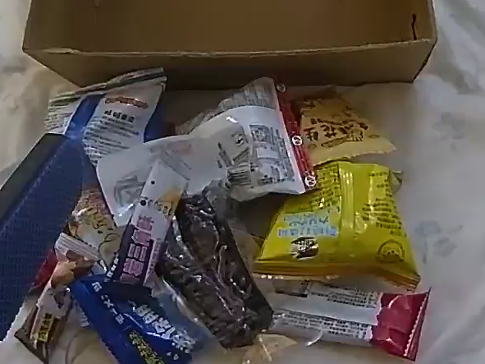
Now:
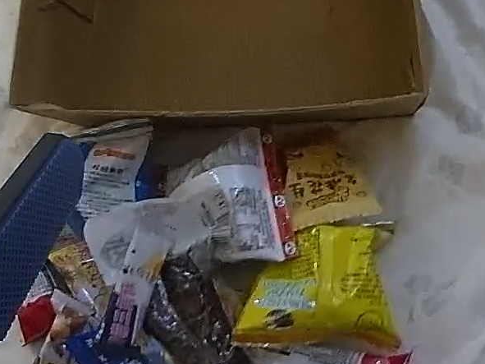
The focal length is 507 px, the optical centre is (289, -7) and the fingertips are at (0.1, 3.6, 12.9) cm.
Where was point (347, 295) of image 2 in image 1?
[369, 223]
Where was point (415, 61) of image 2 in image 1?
[420, 14]
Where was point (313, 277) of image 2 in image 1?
[335, 206]
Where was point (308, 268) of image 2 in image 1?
[328, 199]
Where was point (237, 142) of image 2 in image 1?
[253, 88]
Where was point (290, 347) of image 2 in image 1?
[309, 286]
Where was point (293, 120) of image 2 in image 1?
[302, 77]
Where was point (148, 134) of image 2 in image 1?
[161, 84]
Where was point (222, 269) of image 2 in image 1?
[238, 209]
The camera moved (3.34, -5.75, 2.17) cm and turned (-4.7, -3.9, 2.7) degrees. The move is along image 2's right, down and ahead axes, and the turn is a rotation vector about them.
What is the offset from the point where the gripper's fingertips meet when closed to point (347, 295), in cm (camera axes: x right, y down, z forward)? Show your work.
In image 1: (369, 223)
Lens distortion: too large to triangulate
Estimated depth: about 22.5 cm
Right of the camera: about 2.9 cm
Down from the camera: about 15.4 cm
Offset = (right, down, depth) - fingertips = (2.9, 15.4, 22.5) - (0.1, 3.6, 12.9) = (2.8, 11.8, 9.6) cm
Between the fingers? no
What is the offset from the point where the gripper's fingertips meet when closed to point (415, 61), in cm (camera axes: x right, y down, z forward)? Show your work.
In image 1: (420, 14)
Lens distortion: small
Corrected for the turn = (420, 14) rotated by (4.7, 3.9, -2.7) degrees = (457, -35)
Disparity in y = -35 - 61 = -96 px
Pixels from centre = -35 - (-7) = -28 px
Depth = (focal length * move down - pixels from centre * move ahead) / disparity = (507 * (-5.75) - (-28) * 2.17) / (-96) = (-2915.25 - (-60.76)) / (-96) = -2854.49 / (-96) = 29.7 cm
Right of the camera: about 7.6 cm
Down from the camera: about 4.1 cm
Offset = (right, down, depth) - fingertips = (7.6, 4.1, 29.7) - (0.1, 3.6, 12.9) = (7.5, 0.5, 16.8) cm
Between the fingers? no
